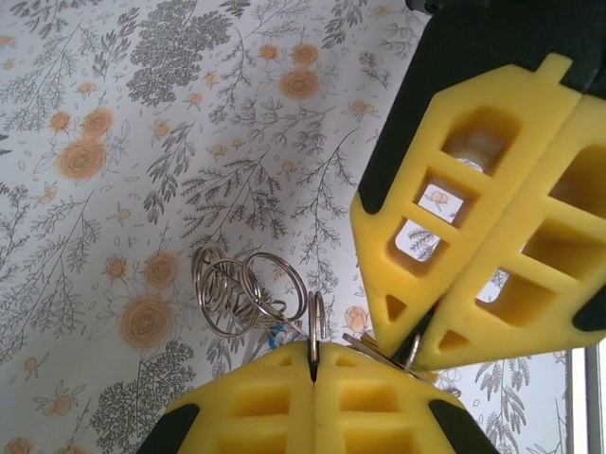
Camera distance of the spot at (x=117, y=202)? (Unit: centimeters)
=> about 32.5 cm
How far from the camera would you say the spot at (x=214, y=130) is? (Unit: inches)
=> about 13.8 in
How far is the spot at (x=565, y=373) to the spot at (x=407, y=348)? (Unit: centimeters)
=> about 25.4 cm
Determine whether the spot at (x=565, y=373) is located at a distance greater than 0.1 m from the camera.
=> yes
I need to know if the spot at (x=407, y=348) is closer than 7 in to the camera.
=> yes
